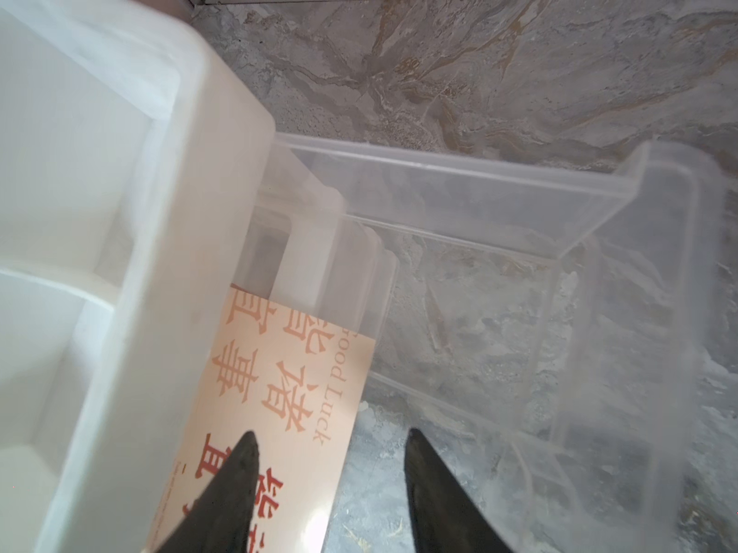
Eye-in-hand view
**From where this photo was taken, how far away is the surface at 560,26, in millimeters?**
~279 mm

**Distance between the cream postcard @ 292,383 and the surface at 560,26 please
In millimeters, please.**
~341 mm

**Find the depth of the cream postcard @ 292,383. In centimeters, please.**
~14.1 cm

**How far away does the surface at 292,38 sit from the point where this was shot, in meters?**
~0.382 m

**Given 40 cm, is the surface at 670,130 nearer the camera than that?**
Yes

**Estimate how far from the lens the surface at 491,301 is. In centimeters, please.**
~25.8 cm

